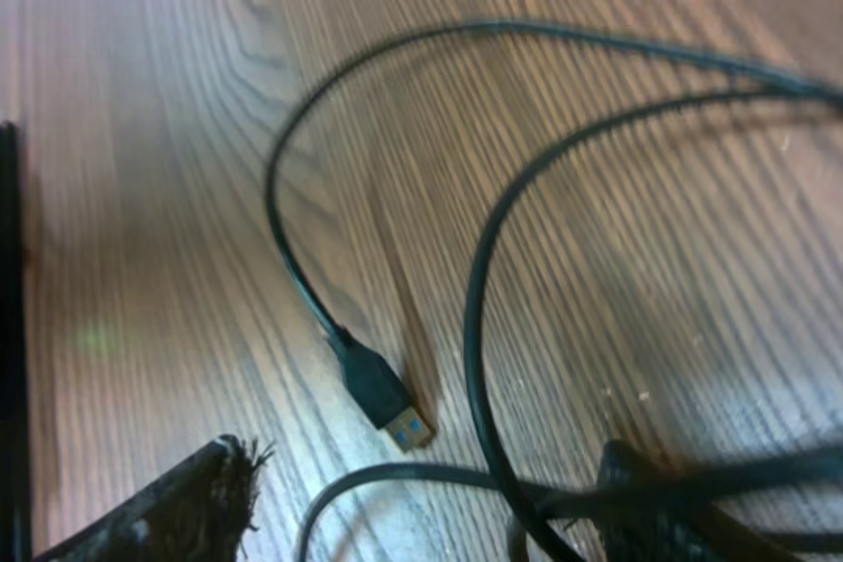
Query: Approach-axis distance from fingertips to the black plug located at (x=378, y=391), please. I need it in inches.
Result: It's 2.9 inches.
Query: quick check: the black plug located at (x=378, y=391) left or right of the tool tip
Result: It's left for the black plug located at (x=378, y=391).
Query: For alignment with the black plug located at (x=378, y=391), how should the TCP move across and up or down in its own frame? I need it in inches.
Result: You'd move 0.7 inches left and 1.6 inches down.
